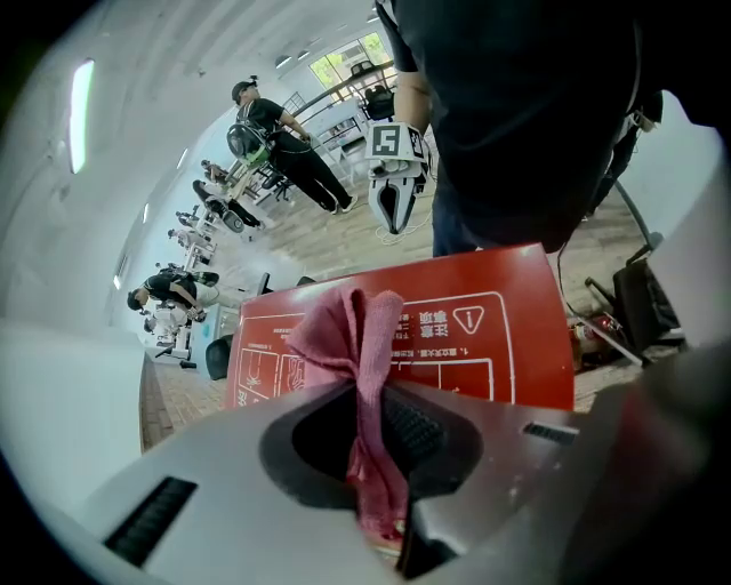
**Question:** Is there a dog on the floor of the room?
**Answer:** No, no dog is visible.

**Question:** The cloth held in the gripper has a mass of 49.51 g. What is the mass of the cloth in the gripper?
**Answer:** 49.51 g

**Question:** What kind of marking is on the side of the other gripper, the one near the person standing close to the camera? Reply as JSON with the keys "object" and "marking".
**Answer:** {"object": "other gripper", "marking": "black and white square marker pattern"}

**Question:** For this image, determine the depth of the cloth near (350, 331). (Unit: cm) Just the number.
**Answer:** 10.6

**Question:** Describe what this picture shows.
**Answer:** A gripper holds a pink cloth by a red box with white printing, while people stand and work in a bright room behind it.

